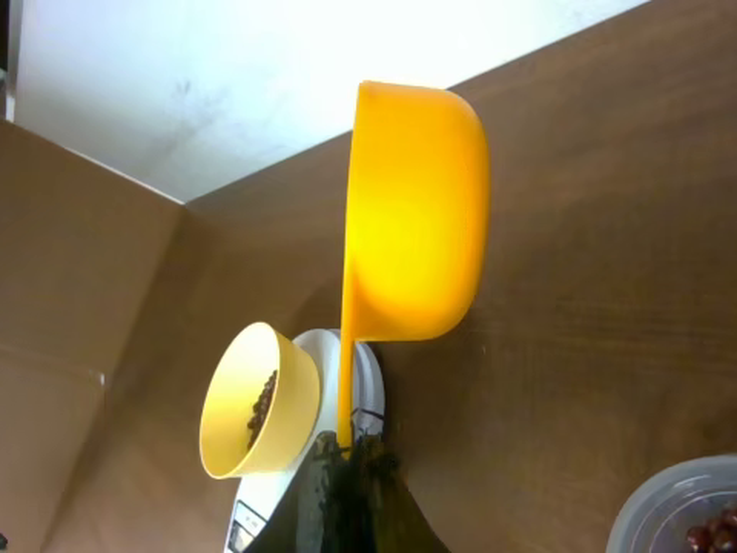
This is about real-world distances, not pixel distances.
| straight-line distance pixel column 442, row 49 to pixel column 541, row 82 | 10.0 cm |
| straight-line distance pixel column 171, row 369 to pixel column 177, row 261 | 28.9 cm |
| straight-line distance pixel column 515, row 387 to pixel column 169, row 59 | 55.0 cm |
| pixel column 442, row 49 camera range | 44.7 cm |
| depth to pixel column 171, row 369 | 77.7 cm |
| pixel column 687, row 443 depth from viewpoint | 22.5 cm |
